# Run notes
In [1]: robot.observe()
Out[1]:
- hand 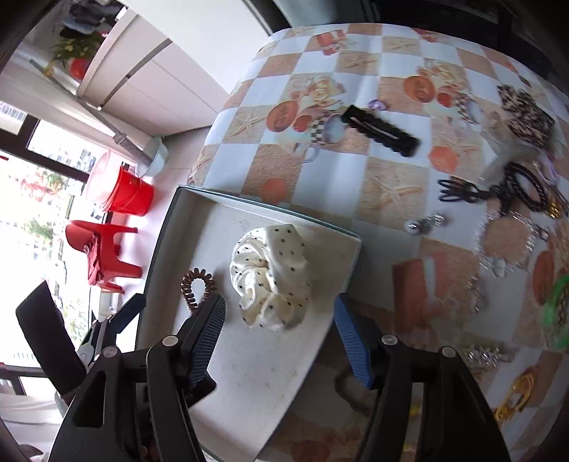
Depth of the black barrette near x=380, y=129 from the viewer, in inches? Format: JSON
{"result_in": 7.1}
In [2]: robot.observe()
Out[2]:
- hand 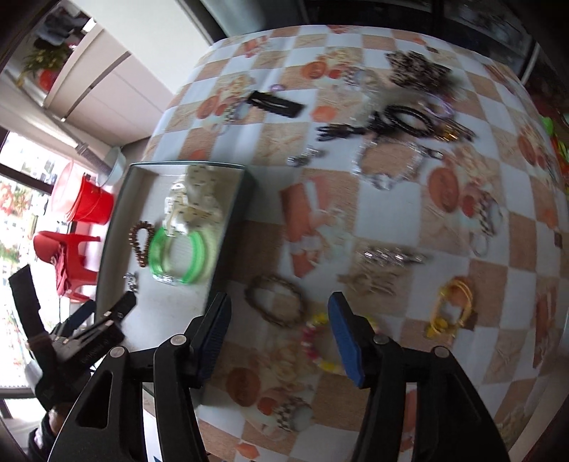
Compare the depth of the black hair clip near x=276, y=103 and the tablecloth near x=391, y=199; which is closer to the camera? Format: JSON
{"result": "tablecloth"}
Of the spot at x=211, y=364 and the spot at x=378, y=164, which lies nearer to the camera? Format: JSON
{"result": "spot at x=211, y=364"}
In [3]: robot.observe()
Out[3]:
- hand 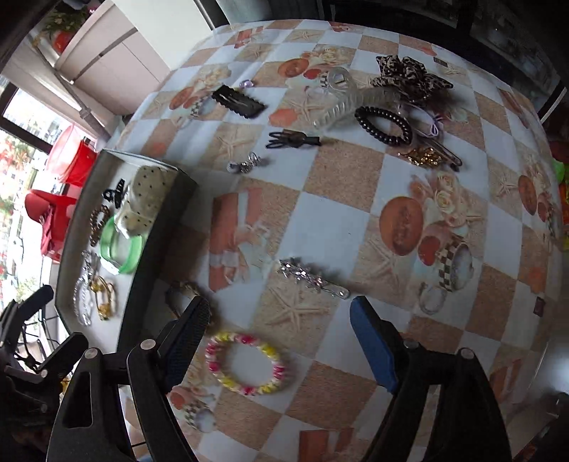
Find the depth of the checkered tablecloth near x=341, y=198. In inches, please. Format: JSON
{"result_in": 7.2}
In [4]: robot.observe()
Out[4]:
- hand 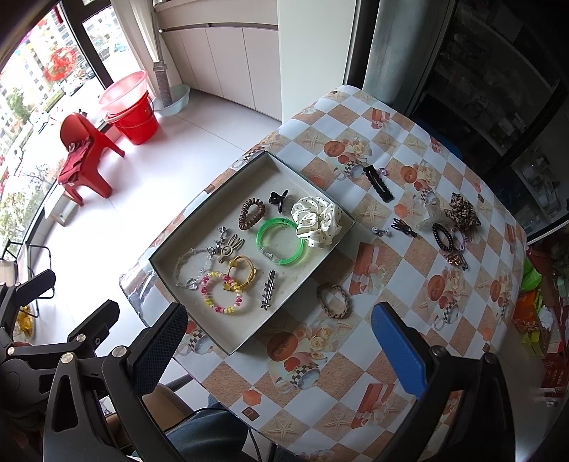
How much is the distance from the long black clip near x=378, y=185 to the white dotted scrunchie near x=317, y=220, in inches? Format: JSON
{"result_in": 6.7}
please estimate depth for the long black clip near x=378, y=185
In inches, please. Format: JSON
{"result_in": 15.6}
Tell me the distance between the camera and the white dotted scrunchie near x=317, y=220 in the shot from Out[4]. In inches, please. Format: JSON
{"result_in": 13.3}
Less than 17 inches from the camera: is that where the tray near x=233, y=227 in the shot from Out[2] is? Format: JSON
{"result": true}
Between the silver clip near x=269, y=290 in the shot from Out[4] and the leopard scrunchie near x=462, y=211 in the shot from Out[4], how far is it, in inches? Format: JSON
{"result_in": 16.9}
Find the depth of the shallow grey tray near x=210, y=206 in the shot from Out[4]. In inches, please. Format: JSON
{"result_in": 14.7}
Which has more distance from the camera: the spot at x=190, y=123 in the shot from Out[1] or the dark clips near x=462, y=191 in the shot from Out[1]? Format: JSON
{"result": "spot at x=190, y=123 in the shot from Out[1]"}
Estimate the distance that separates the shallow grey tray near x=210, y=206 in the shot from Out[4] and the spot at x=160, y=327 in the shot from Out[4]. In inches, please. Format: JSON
{"result_in": 12.3}
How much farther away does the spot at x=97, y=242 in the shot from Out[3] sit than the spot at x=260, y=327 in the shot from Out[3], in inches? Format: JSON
{"result_in": 2.0}
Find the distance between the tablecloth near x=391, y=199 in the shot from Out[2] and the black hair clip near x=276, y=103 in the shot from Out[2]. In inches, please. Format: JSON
{"result_in": 7.6}
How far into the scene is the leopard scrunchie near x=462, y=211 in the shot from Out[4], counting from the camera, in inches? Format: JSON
{"result_in": 13.4}
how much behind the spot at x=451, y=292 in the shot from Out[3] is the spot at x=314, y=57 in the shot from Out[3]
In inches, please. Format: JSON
{"result_in": 3.2}
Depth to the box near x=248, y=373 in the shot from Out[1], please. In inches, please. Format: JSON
{"result_in": 7.6}
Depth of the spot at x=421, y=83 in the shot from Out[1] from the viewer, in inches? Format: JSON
{"result_in": 6.6}
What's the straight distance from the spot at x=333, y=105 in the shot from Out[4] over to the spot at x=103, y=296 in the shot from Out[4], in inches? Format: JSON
{"result_in": 54.0}
